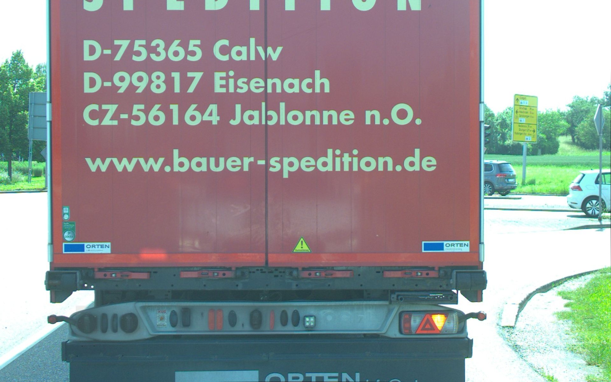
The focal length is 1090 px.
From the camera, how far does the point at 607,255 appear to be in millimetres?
20388

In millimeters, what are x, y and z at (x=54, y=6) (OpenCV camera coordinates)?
(-1387, -1001, 6071)

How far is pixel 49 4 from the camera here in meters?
6.00

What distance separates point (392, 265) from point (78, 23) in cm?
228

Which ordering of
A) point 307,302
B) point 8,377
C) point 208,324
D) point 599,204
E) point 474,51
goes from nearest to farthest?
point 474,51 → point 208,324 → point 8,377 → point 307,302 → point 599,204

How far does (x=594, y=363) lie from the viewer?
9075mm

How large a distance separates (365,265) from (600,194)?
27.7 meters

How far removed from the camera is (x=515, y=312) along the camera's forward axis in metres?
11.2

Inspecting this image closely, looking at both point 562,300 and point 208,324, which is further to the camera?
point 562,300

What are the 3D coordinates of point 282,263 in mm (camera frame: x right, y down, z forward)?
(-122, 440, 6331)

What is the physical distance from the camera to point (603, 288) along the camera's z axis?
567 inches

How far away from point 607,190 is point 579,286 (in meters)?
18.7

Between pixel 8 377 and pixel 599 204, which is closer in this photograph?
pixel 8 377

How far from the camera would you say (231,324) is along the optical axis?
651 centimetres

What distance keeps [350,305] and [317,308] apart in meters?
0.28

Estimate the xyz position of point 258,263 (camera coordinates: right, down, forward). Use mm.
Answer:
(-259, 438, 6322)

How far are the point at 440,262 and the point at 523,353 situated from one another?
11.1 feet

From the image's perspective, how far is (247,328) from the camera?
257 inches

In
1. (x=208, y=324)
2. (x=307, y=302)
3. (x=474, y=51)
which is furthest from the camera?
(x=307, y=302)

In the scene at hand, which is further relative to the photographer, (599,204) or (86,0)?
(599,204)

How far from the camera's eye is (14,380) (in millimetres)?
7735

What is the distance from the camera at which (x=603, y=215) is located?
110ft

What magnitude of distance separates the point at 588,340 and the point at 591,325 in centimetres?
97
